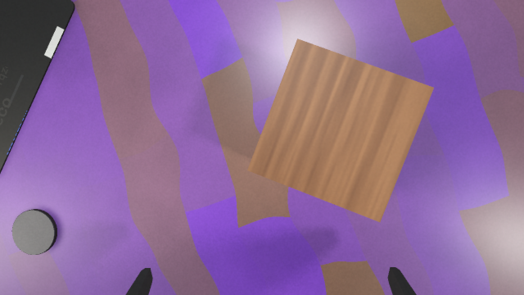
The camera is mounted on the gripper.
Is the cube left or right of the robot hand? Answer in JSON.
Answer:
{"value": "right"}
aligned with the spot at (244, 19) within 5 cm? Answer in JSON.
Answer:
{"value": false}
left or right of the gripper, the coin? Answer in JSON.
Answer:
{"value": "left"}
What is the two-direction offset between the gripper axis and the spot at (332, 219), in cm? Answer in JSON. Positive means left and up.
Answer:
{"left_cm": -2.5, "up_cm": 0.1}
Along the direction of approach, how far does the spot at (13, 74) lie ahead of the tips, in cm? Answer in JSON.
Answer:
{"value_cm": 6.0}
